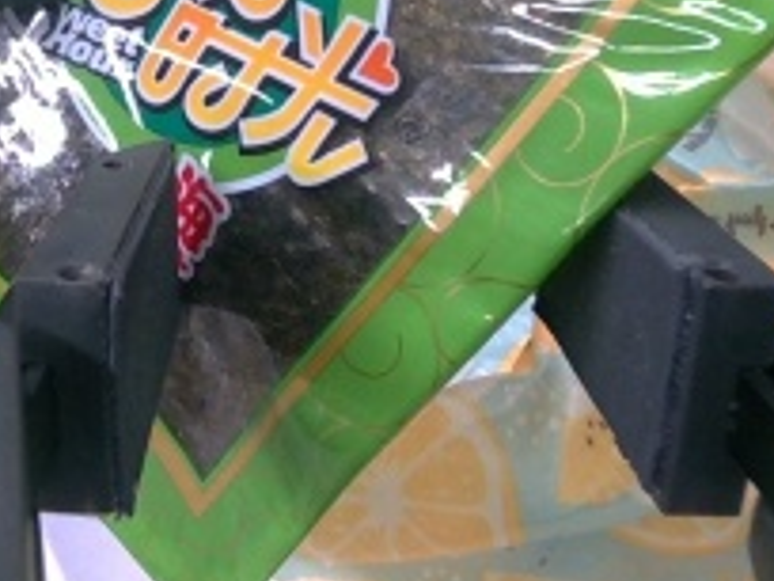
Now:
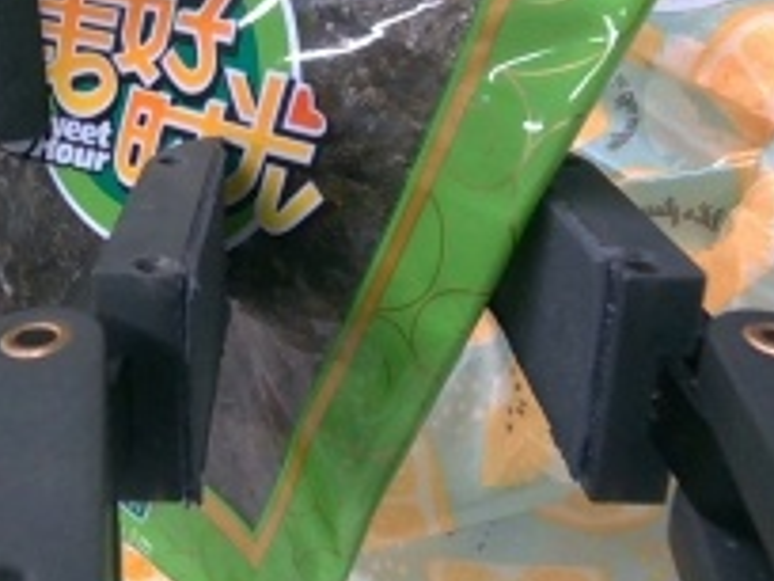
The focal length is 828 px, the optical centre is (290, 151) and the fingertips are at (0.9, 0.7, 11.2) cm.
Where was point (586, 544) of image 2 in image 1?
[660, 567]
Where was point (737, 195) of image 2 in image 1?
out of view
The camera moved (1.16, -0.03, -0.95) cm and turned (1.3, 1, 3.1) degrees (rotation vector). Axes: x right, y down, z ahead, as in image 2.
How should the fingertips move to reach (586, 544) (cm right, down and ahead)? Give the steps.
In image 1: (660, 567)
Lens distortion: small
Without the rotation = (660, 567) rotated by (-1.3, -1, -3.1) degrees = (669, 567)
Parallax in x = 669 - 586 = 83 px
Pixels from centre = 669 - 290 = 379 px
Depth = (focal length · move right - pixels from centre · move ahead) / parallax = (828 · 1.16 - 379 · (-0.95)) / 83 = (960.48 - (-360.05)) / 83 = 1320.53 / 83 = 15.9 cm
Right of the camera = (x - centre x) · depth / focal length = (586 - 290) · 15.9 / 828 = 5.7 cm
Down from the camera = (y - centre y) · depth / focal length = (544 - 151) · 15.9 / 828 = 7.5 cm
From the fingertips = (right, down, depth) - fingertips = (5.7, 7.5, 15.9) - (0.9, 0.7, 11.2) = (4.8, 6.8, 4.7) cm
Would the fingertips close on that exact spot? no
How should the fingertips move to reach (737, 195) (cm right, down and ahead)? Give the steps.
In image 1: out of view, so can't triangulate
Depth ≈ 18.3 cm
Right of the camera = (x - centre x) · depth / focal length = (737 - 290) · 18.3 / 828 = 9.9 cm
Down from the camera = (y - centre y) · depth / focal length = (195 - 151) · 18.3 / 828 = 1.0 cm
From the fingertips = (right, down, depth) - fingertips = (9.9, 1.0, 18.3) - (0.9, 0.7, 11.2) = (9.0, 0.3, 7.1) cm
Would the fingertips close on that exact spot? no
